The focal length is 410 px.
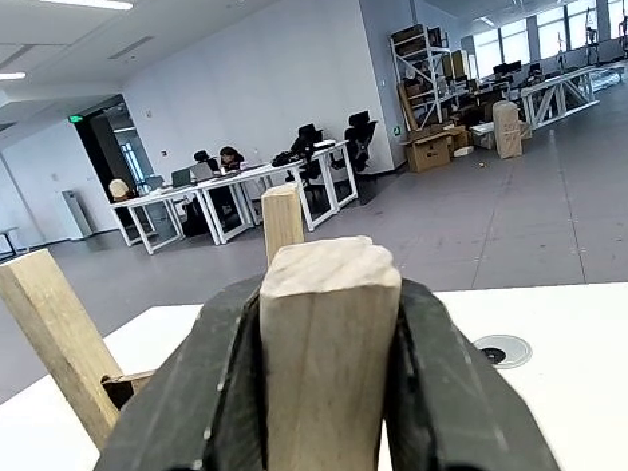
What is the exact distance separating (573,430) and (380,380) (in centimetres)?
30.6

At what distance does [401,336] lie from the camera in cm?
6.9

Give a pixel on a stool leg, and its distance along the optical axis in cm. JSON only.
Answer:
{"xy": [320, 353], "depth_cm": 7.1}

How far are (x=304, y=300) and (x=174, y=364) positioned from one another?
23 mm

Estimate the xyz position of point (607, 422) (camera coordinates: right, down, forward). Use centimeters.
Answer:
(21.6, 13.8, 28.6)

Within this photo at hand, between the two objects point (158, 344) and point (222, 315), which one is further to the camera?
point (158, 344)

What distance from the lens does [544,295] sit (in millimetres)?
466

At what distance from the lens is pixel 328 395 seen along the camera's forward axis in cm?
7.2

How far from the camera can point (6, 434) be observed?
542mm

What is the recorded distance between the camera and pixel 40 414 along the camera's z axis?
566 millimetres

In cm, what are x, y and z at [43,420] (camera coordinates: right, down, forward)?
(-36.5, 25.1, 54.8)

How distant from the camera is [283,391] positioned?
7.3cm

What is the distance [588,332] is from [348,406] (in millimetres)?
411

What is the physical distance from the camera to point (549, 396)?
0.324 m

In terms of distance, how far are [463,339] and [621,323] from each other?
42.3 centimetres

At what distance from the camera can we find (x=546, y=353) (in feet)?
1.225

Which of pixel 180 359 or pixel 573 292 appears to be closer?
pixel 180 359

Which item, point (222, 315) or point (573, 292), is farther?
point (573, 292)
